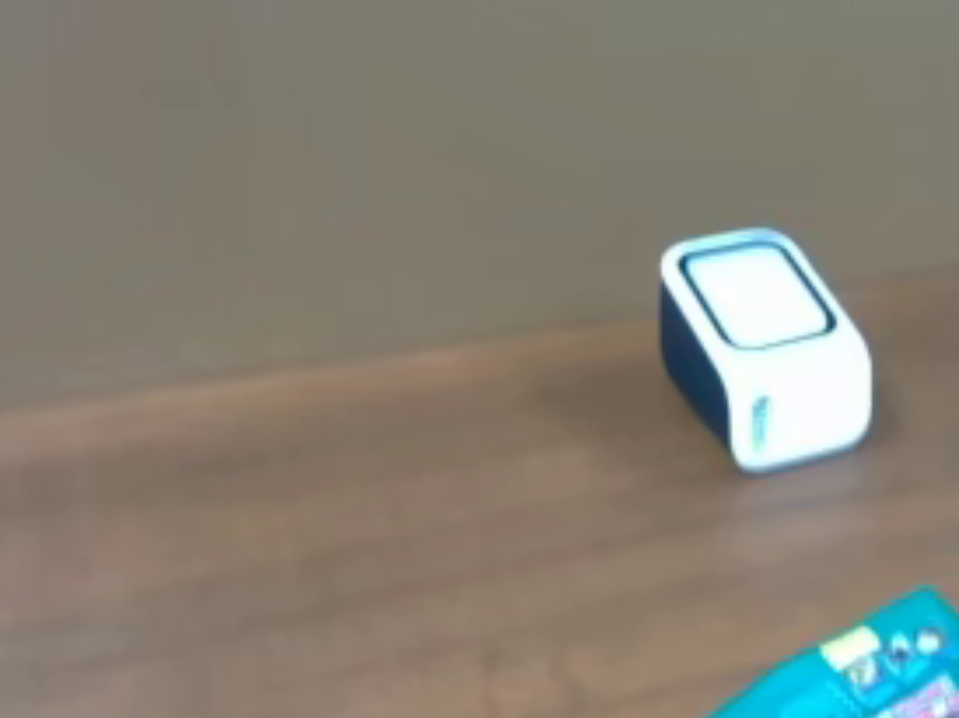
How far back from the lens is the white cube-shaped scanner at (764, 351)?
approx. 608 millimeters
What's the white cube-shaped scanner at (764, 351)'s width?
approx. 98 millimeters
